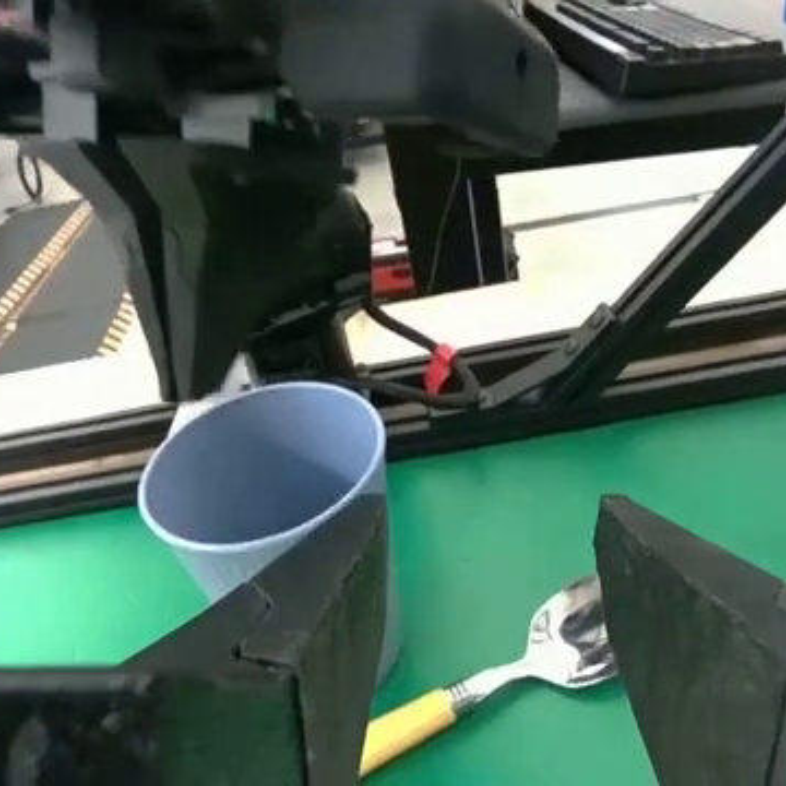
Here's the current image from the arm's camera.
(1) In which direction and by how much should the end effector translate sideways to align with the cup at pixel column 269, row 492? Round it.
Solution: 7cm left
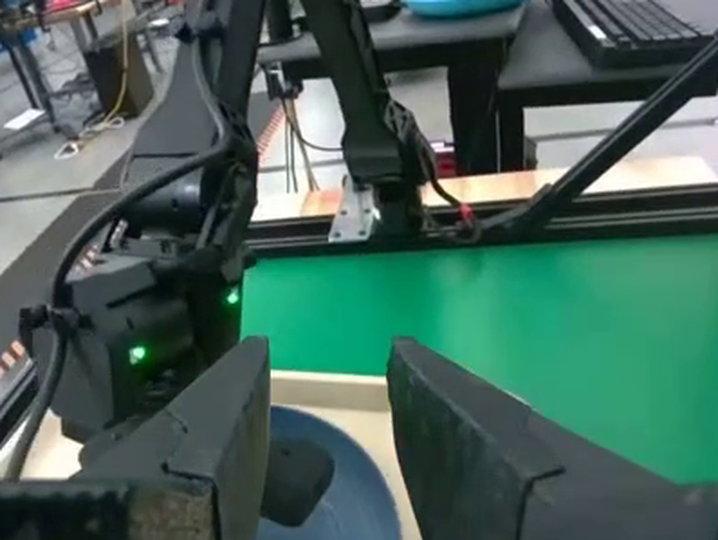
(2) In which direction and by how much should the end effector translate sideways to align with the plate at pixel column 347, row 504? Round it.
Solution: 4cm right
